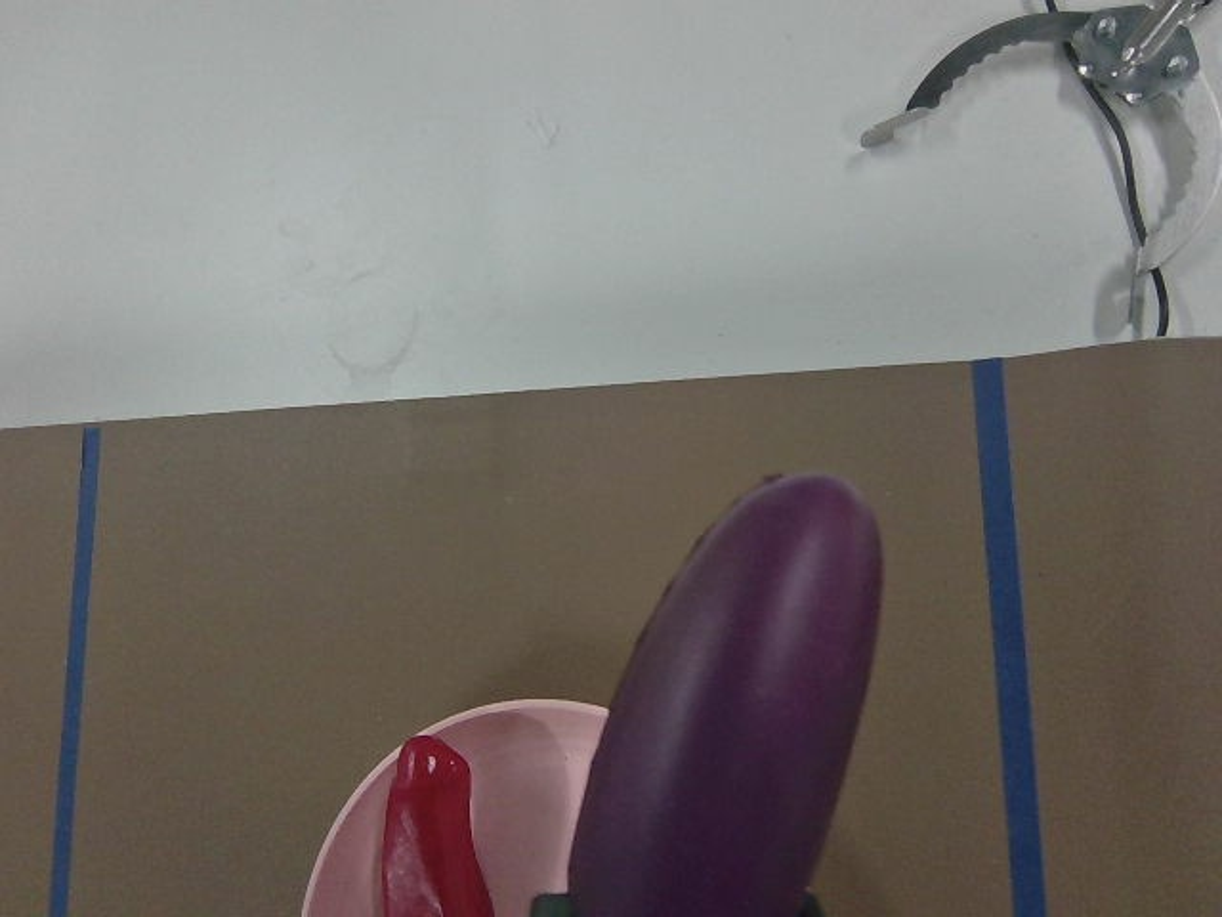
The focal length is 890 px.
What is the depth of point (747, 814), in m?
0.122
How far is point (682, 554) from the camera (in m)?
0.344
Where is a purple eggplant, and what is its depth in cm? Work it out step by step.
Pixel: (732, 725)
Edges: (624, 675), (853, 737)
Apparent size = √((853 - 624)² + (737 - 675)²) = 237 px
Real size ≈ 3.5 cm
Depth = focal length × real size / apparent size = 890 × 3.5 / 237 = 13.1 cm
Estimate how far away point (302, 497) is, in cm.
39.5
